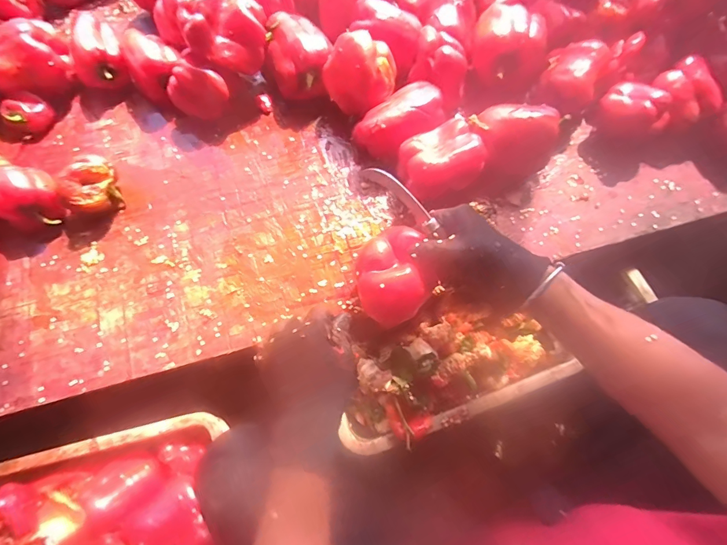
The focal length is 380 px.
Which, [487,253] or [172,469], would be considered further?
[172,469]

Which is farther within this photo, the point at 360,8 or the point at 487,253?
the point at 360,8

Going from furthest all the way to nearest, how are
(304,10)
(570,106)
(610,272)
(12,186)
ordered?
(610,272) → (304,10) → (570,106) → (12,186)

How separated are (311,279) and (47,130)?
0.485 m

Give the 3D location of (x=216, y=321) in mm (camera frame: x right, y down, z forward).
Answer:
(-185, 62, 474)

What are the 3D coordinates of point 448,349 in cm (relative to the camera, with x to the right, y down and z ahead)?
(10.9, 9.8, 48.0)

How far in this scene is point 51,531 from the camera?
428 millimetres

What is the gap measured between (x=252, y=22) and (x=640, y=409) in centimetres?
61.9

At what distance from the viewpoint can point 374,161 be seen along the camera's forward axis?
1.737 feet

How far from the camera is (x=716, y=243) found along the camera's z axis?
0.725 metres

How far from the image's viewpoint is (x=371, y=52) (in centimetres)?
48.0

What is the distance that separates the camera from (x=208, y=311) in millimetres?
478

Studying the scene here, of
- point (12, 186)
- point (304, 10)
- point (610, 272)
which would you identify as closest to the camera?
point (12, 186)

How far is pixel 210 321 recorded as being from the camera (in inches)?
18.66

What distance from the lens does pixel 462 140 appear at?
45.7 cm

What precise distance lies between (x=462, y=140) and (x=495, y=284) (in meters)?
0.194

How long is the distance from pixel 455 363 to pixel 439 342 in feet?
0.114

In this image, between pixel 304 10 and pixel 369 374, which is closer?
pixel 369 374

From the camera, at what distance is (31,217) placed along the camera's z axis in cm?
49.1

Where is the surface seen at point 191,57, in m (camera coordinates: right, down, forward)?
(-0.231, -0.289, 0.507)

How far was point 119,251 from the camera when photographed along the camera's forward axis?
0.504 meters

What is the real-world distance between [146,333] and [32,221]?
0.218 metres

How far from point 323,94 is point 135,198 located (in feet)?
1.015
